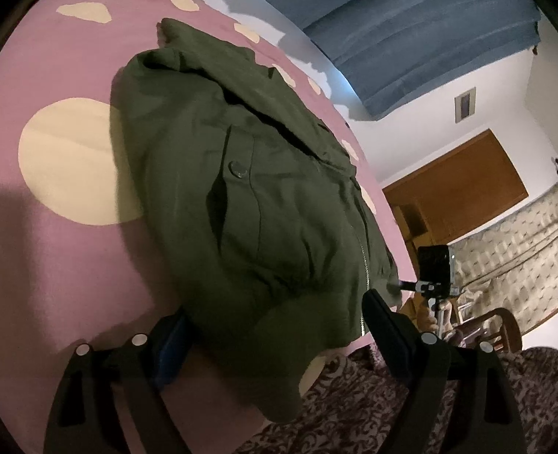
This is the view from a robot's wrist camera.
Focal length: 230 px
Roughly how far is the spot at (x=459, y=184) from the dark green jacket at (x=267, y=192) in the actual scene in inches? Roughly is fine. Leave out the unit. -> 97
Guess how far the dark green jacket at (x=267, y=192) is from the lens. In inches, please. Roughly is fine. Leave out the unit. -> 6
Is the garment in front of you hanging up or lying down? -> Lying down
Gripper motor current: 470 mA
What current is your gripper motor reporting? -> My gripper motor is reporting a current of 470 mA.
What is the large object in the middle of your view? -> It is a dark green piece of clothing that looks like a jacket.
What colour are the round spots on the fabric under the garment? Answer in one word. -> Cream
